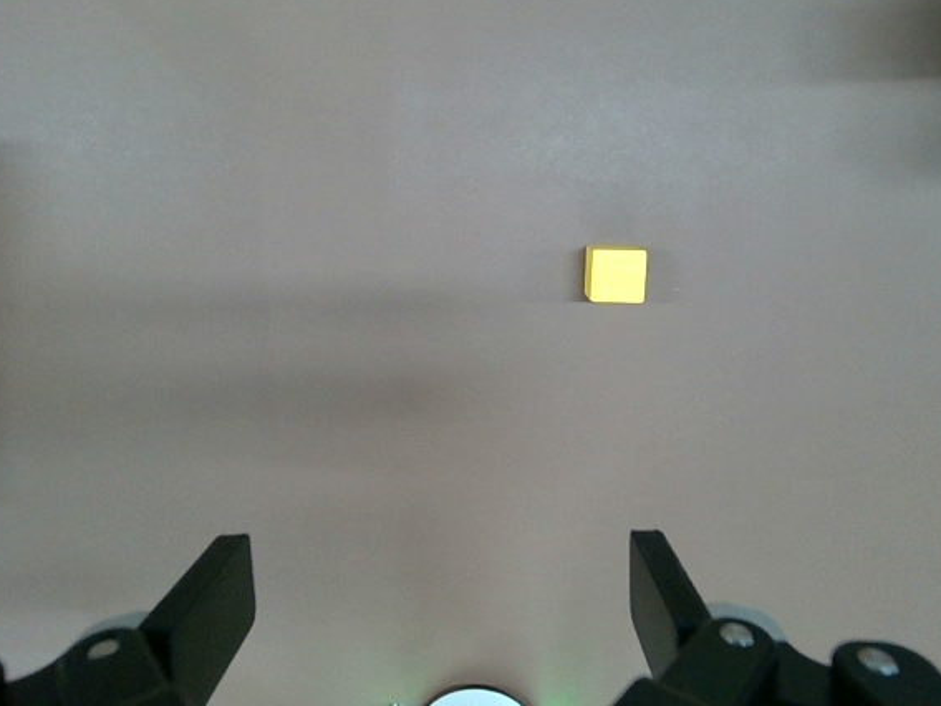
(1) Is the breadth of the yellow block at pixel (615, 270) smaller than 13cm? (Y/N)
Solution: Y
